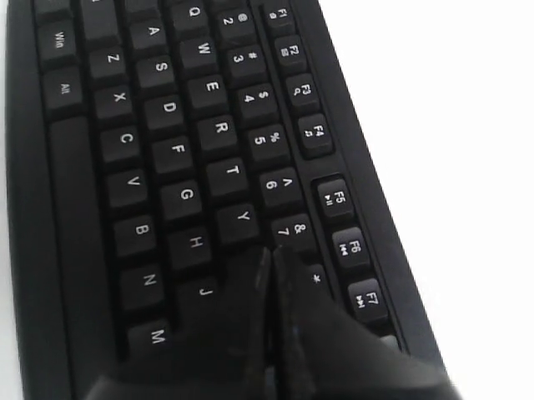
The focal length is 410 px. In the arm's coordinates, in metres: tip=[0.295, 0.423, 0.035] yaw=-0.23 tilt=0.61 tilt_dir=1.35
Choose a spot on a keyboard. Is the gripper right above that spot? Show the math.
Keyboard: pixel (184, 132)
Spot straight below the gripper: (269, 297)
Gap right in the picture ~ -0.034 m
Gap up in the picture ~ 0.062 m
Picture right, in the arm's axes = (cos(yaw), sin(yaw)) = (cos(-0.23), sin(-0.23)) = (0.974, -0.228)
Picture up, in the arm's axes = (-sin(yaw), cos(yaw)) = (0.228, 0.974)
Move = gap right * picture right + gap up * picture up = -0.034 * (0.974, -0.228) + 0.062 * (0.228, 0.974) = (-0.019, 0.068) m
Target = tip + move = (0.295, 0.423) + (-0.019, 0.068) = (0.276, 0.491) m
Length of the move = sqrt((-0.019)**2 + 0.068**2) = 0.071 m
Lined up (within 0.02 m)? 0.071 >= 0.02, so no
